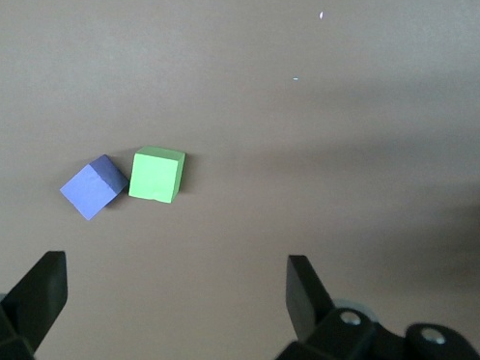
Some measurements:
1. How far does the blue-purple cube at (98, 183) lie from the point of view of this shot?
0.514 metres
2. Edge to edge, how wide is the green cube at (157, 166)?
0.065 metres
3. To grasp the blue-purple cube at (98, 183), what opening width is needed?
0.057 metres
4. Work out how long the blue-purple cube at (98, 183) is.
0.080 metres
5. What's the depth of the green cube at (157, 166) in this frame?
0.501 metres
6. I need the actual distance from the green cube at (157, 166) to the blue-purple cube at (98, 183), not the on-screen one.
0.088 metres
